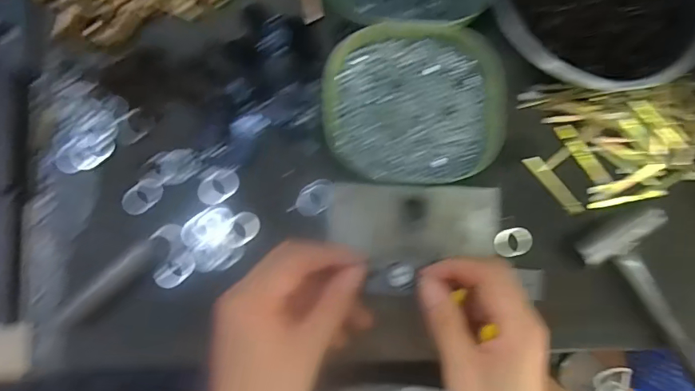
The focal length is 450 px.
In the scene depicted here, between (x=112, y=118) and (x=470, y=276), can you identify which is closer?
(x=470, y=276)

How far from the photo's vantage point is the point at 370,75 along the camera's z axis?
1.378 feet

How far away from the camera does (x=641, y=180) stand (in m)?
0.402

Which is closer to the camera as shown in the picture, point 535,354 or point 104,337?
point 535,354

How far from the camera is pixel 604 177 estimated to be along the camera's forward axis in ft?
1.343

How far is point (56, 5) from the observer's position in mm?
432

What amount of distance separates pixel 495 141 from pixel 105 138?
13.52 inches

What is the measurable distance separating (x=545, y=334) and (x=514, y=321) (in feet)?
0.097

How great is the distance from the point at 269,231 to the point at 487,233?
0.197 meters

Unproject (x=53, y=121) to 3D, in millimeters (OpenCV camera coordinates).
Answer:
(-254, -63, 427)

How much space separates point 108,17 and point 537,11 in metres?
0.367

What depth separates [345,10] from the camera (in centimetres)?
43.2

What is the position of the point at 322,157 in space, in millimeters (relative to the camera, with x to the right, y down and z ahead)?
(-21, -34, 415)

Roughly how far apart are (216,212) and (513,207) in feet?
0.903

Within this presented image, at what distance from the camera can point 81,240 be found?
41.6 cm

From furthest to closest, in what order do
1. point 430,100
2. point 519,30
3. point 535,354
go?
1. point 430,100
2. point 519,30
3. point 535,354

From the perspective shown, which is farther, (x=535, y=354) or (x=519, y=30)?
(x=519, y=30)

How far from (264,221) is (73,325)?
0.172 meters

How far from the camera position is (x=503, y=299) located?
0.291 m

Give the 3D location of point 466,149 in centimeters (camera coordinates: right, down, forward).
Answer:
(11.0, -4.2, 40.6)

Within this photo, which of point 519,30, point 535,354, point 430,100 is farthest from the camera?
point 430,100

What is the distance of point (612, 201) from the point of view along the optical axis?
40.6 cm

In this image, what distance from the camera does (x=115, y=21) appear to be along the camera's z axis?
0.423 meters
